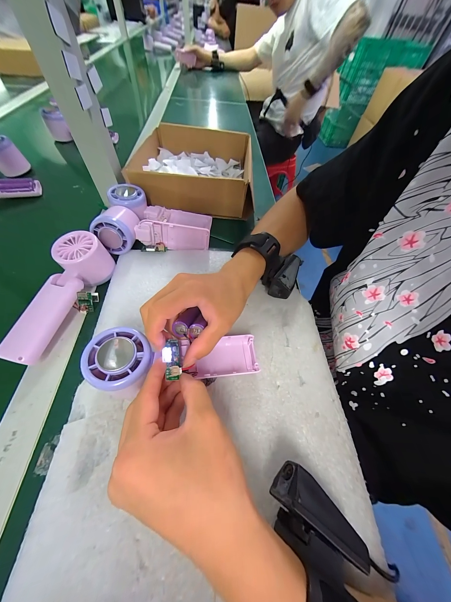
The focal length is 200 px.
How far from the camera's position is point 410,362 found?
0.198 meters

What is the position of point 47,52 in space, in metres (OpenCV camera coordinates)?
(-0.199, -0.278, 0.223)

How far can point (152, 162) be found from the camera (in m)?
0.416

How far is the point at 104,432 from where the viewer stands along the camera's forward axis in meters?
0.193

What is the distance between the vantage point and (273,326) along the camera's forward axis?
0.266 m

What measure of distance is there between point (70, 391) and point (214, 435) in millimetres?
179

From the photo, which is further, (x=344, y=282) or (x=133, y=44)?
(x=133, y=44)

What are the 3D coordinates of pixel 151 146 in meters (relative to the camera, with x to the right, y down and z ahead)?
(-0.156, -0.322, 0.419)

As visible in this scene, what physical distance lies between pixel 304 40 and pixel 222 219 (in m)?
1.133

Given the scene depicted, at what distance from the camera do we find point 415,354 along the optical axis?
0.637 feet

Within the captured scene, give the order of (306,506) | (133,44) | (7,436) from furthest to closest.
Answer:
(133,44) > (7,436) > (306,506)

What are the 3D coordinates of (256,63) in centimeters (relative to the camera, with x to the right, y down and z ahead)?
(17.5, -131.7, 111.1)

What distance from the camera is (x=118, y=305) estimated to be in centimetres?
26.3

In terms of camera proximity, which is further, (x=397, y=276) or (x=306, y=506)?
(x=397, y=276)

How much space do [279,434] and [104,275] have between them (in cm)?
29.6

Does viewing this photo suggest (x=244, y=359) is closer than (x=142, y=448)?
No

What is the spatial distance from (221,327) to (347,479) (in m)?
0.182

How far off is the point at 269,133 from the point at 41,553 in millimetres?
1527

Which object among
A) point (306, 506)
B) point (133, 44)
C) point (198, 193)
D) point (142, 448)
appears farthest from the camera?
point (133, 44)

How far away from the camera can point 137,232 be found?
0.304 m

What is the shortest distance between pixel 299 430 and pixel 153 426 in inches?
5.91

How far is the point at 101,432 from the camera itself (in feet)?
0.632

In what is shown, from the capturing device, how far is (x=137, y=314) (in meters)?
0.259
